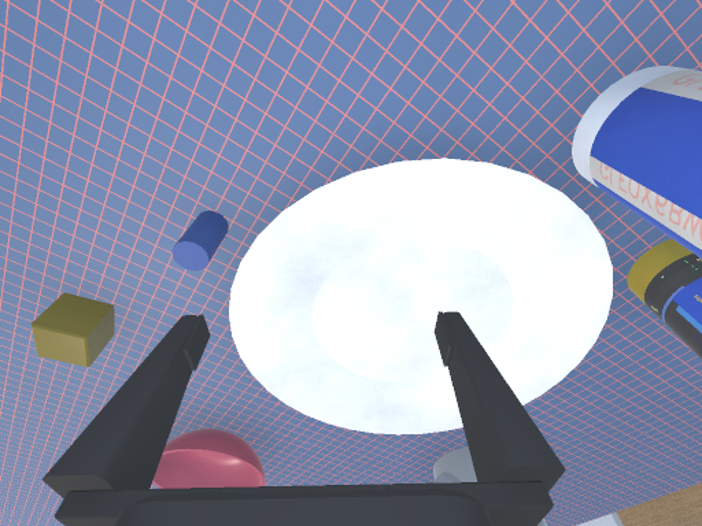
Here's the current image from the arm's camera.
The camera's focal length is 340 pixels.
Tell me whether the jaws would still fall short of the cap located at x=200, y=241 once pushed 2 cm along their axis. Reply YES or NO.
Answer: YES
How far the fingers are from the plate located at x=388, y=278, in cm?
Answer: about 7.3 cm
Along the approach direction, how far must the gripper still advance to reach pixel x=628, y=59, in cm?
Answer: about 6.2 cm
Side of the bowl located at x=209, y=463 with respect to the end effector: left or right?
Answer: left
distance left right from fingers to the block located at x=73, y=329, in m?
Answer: 0.149 m to the left
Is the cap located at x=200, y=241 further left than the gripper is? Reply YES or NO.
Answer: YES
